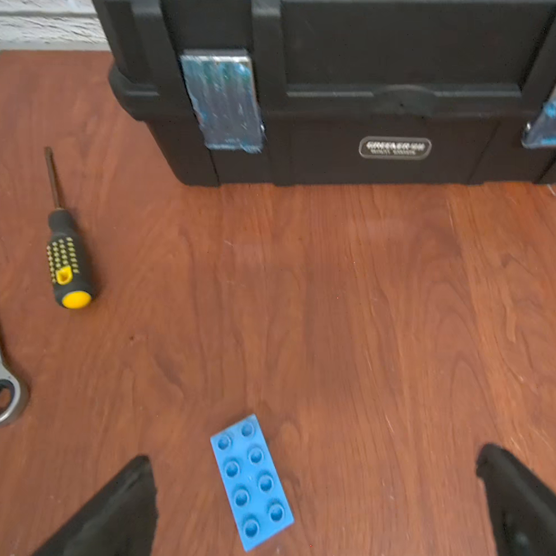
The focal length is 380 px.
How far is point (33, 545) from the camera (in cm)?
23.0
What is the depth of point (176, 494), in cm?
24.3
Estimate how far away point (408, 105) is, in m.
0.26
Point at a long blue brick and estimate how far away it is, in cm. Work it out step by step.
Position in the image: (252, 483)
Endpoints: (226, 491), (277, 472)
Apparent size = √((277 - 226)² + (491 - 472)²) = 54 px
Physical size ≈ 3.2 cm
Distance from the camera = focal length · physical size / apparent size = 380 · 3.2 / 54 = 22.5 cm
